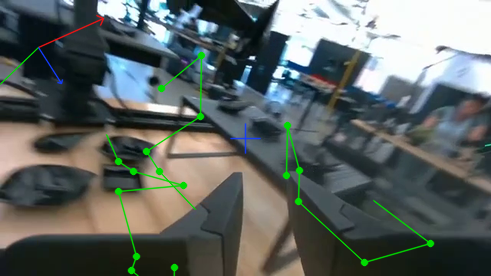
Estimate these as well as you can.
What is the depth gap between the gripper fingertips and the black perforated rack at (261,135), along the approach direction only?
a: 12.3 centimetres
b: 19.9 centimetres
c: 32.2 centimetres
c
